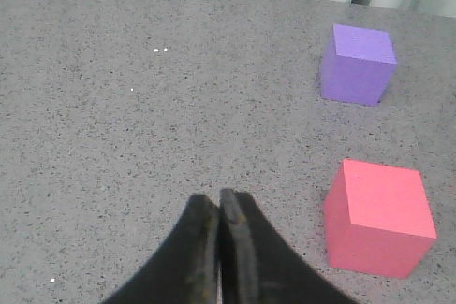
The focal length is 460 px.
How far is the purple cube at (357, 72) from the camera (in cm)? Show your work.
Physical size ~ 7.9 cm
Edge pixels: (353, 102), (364, 28)
Apparent size = sqrt((364 - 353)**2 + (102 - 28)**2) = 75 px
Depth = focal length * physical size / apparent size = 460 * 7.9 / 75 = 48.5 cm
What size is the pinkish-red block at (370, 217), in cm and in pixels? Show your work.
Physical size ~ 8.5 cm
Edge pixels: (324, 210), (434, 228)
Apparent size = sqrt((434 - 324)**2 + (228 - 210)**2) = 111 px
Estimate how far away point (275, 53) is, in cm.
54.9
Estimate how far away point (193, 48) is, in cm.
54.2
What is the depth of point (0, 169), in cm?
38.8
